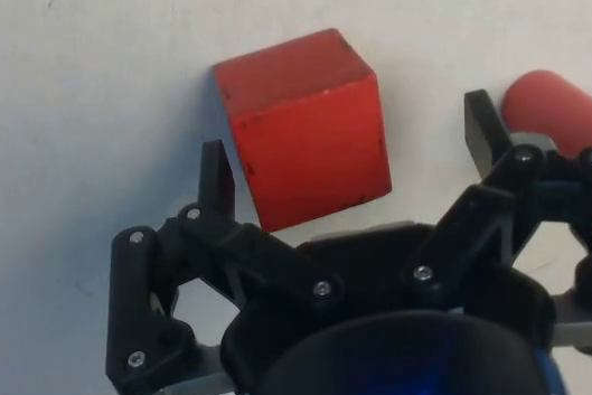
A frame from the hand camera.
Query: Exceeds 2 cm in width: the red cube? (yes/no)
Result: Yes.
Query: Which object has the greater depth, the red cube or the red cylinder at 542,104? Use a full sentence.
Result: Between the red cube and the red cylinder at 542,104, the object deeper in the scene is the red cylinder.
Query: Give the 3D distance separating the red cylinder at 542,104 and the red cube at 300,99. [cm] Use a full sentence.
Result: The red cube at 300,99 lies at a distance from the red cylinder at 542,104 of about 11 cm.
